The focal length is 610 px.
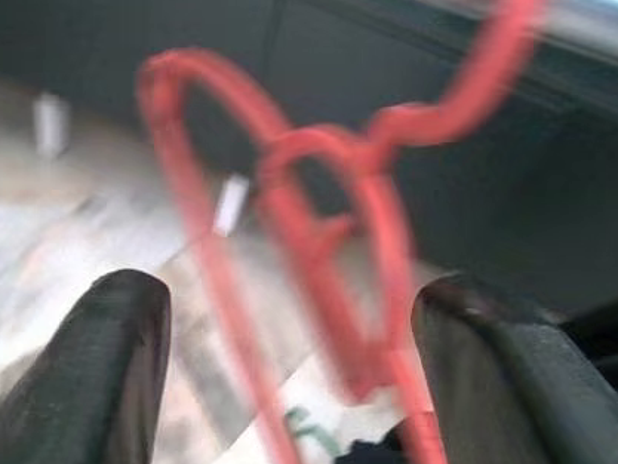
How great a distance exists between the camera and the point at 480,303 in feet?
0.271

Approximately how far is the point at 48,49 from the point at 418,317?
91.2 cm

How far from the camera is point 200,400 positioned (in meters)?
0.891

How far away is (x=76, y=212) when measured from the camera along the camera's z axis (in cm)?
104.6

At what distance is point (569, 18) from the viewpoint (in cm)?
12.7

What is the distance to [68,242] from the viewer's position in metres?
1.001

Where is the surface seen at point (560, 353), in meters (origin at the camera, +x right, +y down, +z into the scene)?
(0.029, 0.014, 0.071)

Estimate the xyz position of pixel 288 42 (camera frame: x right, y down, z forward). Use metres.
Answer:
(-0.027, -0.239, 0.771)

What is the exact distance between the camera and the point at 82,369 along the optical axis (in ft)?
0.207

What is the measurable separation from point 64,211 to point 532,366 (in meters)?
1.076

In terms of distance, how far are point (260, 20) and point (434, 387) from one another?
733mm

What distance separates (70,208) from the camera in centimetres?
104.9

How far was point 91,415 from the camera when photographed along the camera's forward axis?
0.058 metres

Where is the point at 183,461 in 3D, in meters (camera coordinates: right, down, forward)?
(-0.178, 0.326, 0.826)

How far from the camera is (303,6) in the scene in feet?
2.428

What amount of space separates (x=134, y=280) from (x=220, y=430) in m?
0.842
